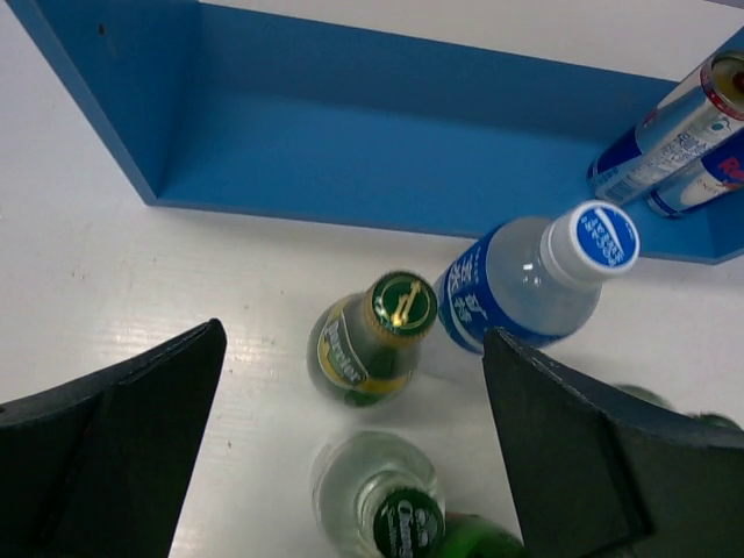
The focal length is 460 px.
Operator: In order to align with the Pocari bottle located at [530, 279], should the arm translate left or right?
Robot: right
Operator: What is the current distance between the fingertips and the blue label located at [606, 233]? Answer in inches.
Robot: approximately 4.0in
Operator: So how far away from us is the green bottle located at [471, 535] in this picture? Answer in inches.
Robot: approximately 10.4in
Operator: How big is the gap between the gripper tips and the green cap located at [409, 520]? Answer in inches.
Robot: approximately 2.9in
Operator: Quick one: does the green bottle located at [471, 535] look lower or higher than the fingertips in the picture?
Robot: lower
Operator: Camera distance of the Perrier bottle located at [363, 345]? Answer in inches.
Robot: approximately 7.9in
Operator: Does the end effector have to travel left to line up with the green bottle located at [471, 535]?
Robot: no
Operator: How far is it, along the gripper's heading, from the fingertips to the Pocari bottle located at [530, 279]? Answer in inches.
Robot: approximately 1.7in
